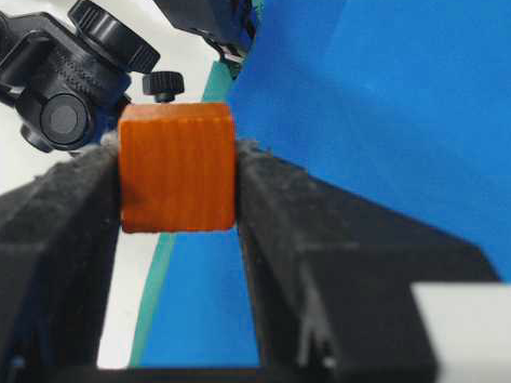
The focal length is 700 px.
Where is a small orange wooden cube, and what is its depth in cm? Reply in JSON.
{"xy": [176, 145], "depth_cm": 14.9}
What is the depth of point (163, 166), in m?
0.150
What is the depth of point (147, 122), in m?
0.149
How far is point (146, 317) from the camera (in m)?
0.428
